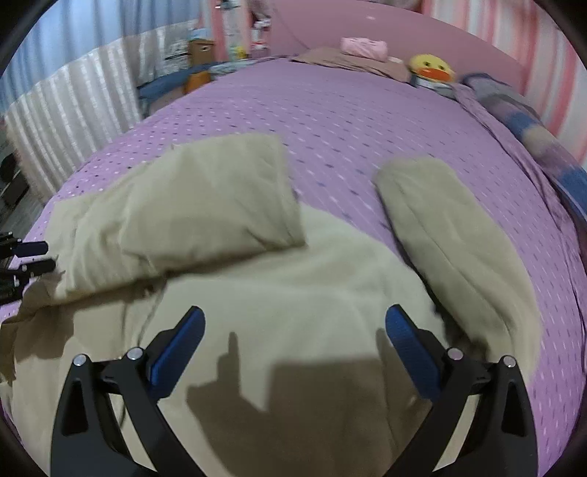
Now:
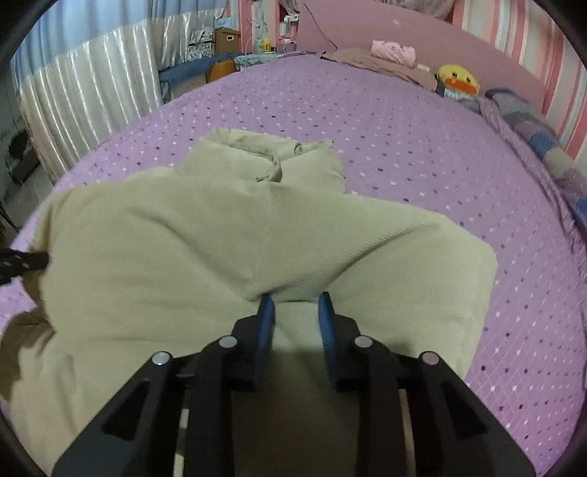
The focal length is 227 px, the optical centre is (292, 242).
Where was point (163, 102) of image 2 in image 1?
[143, 118]
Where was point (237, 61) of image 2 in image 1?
[211, 71]
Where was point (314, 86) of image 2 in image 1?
[277, 90]
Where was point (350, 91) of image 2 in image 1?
[313, 91]
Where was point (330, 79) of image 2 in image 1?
[295, 82]
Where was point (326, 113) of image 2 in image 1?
[282, 116]
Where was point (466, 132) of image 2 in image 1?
[436, 119]
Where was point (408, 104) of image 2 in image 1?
[373, 97]
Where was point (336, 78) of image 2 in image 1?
[302, 79]
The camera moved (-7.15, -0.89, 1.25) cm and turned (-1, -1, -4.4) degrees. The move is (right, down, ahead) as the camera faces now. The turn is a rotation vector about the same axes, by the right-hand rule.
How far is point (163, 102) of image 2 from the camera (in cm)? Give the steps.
In image 1: (143, 118)
Lens distortion: too large to triangulate
Depth by eye ≈ 119.2 cm
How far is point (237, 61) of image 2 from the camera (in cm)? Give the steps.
In image 1: (211, 71)
Lens distortion: too large to triangulate
Depth by eye ≈ 133.4 cm
